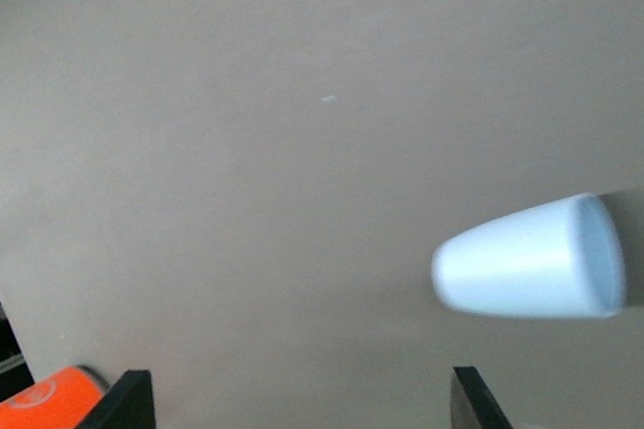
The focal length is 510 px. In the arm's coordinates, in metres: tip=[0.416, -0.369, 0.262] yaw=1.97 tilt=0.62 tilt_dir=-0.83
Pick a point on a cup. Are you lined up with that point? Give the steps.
Cup: pixel (531, 259)
Where the gripper would land if it went straight down: (507, 220)
Offset right in the image ≈ 0.024 m
Offset up in the image ≈ -0.013 m
Image right, in the arm's axes = (cos(yaw), sin(yaw)) = (cos(1.97), sin(1.97)) = (-0.389, 0.921)
Image up, in the arm's axes = (-sin(yaw), cos(yaw)) = (-0.921, -0.389)
Move = offset right × image right + offset up × image up = 0.024 × (-0.389, 0.921) + (-0.013) × (-0.921, -0.389) = (0.003, 0.027) m
New position = tip + move = (0.416, -0.369) + (0.003, 0.027) = (0.419, -0.342) m
Distance to move = √(0.003² + 0.027²) = 0.027 m
Lined up (within 0.02 m)? 0.027 ≥ 0.02, so no
